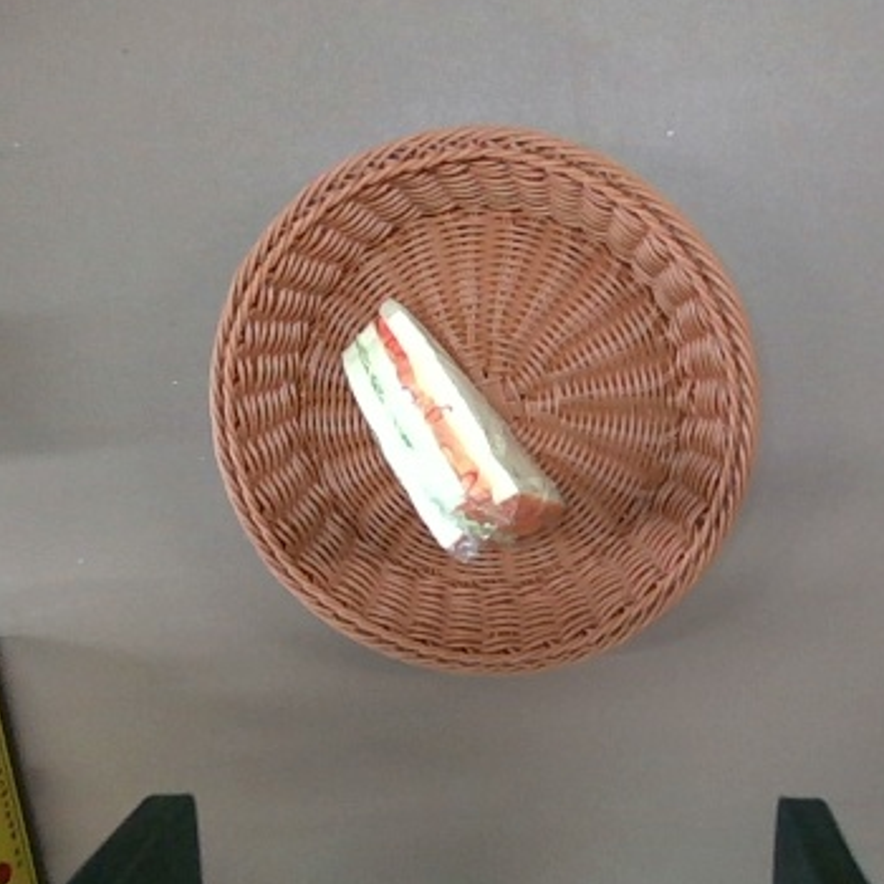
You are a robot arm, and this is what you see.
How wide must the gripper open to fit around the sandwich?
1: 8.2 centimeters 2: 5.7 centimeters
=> 2: 5.7 centimeters
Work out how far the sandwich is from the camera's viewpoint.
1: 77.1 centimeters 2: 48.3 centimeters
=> 2: 48.3 centimeters
